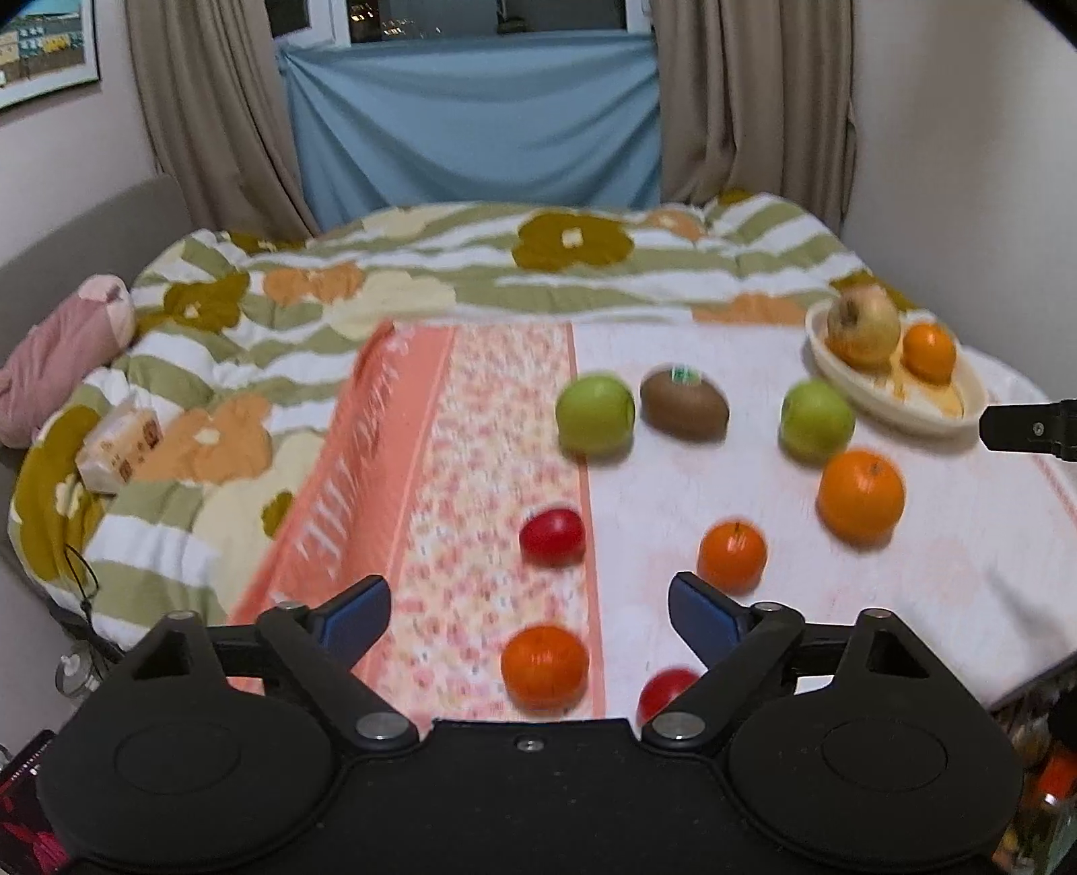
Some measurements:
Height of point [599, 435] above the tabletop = 2.5 cm
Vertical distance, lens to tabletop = 22.9 cm
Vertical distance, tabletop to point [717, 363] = 0.0 cm
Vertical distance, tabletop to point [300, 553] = 5.2 cm
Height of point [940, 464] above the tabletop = 0.0 cm
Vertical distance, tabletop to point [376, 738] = 16.4 cm
